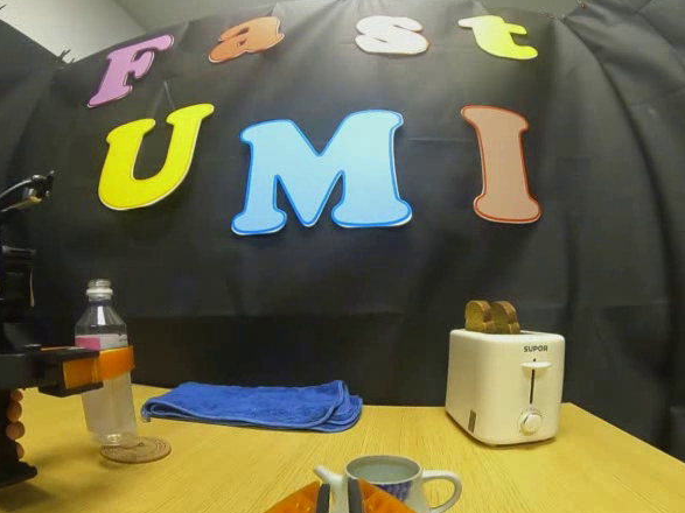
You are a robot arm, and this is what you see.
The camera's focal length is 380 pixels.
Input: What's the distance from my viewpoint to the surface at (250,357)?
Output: 67.3 cm.
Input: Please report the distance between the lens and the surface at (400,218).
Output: 69.3 cm.
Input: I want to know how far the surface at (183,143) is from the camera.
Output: 78.0 cm.
